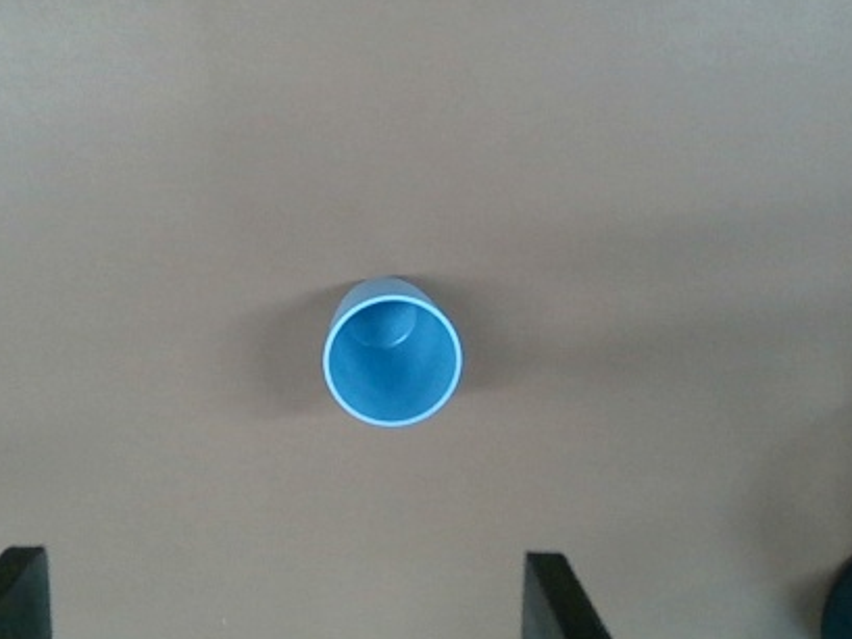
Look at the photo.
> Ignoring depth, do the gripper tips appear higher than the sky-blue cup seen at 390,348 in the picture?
No.
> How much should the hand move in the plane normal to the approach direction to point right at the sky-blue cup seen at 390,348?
In gripper coordinates, pointing the fingers straight at the sky-blue cup seen at 390,348 calls for a shift of 44 mm right and 34 mm down.
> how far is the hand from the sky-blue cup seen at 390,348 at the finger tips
The Euclidean distance from the gripper fingertips to the sky-blue cup seen at 390,348 is 394 mm.
